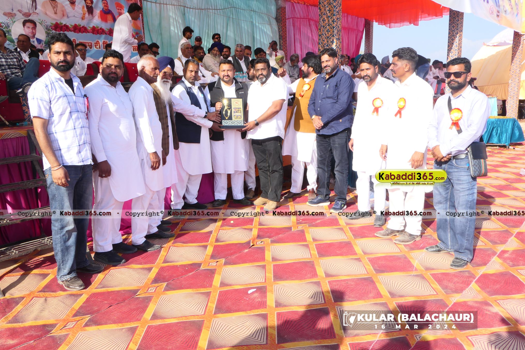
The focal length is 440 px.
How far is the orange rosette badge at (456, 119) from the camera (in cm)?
349.5
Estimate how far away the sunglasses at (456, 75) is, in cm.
353.1
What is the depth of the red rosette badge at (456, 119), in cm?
349.5
